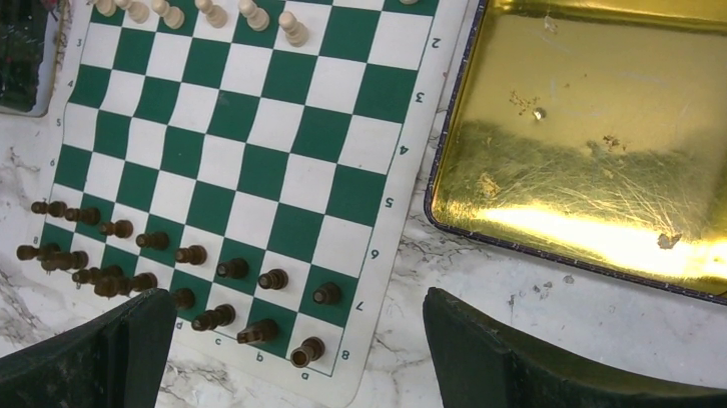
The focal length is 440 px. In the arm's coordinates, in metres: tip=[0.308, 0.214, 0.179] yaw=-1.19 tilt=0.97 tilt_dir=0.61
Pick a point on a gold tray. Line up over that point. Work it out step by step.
Gold tray: pixel (582, 177)
Spot straight below the gripper: (379, 283)
Offset right in the picture ≈ 0.124 m
Offset up in the picture ≈ 0.063 m
Picture right, in the arm's axes = (cos(yaw), sin(yaw)) = (cos(-1.19), sin(-1.19)) = (0.372, -0.928)
Picture up, in the arm's axes = (-sin(yaw), cos(yaw)) = (0.928, 0.372)
Move = offset right * picture right + offset up * picture up = 0.124 * (0.372, -0.928) + 0.063 * (0.928, 0.372) = (0.105, -0.092) m
New position = tip + move = (0.308, 0.214) + (0.105, -0.092) = (0.413, 0.122) m
Length of the move = sqrt(0.105^2 + (-0.092)^2) = 0.140 m
Already lined up (within 0.02 m)? 0.140 >= 0.02, so no
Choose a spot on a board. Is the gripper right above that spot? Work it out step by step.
Board: pixel (239, 140)
Spot straight below the gripper: (379, 283)
Offset right in the picture ≈ -0.105 m
Offset up in the picture ≈ 0.110 m
Picture right, in the arm's axes = (cos(yaw), sin(yaw)) = (cos(-1.19), sin(-1.19)) = (0.372, -0.928)
Picture up, in the arm's axes = (-sin(yaw), cos(yaw)) = (0.928, 0.372)
Move = offset right * picture right + offset up * picture up = -0.105 * (0.372, -0.928) + 0.110 * (0.928, 0.372) = (0.063, 0.138) m
New position = tip + move = (0.308, 0.214) + (0.063, 0.138) = (0.371, 0.352) m
Length of the move = sqrt(0.063^2 + 0.138^2) = 0.152 m
Lined up (within 0.02 m)? 0.152 >= 0.02, so no
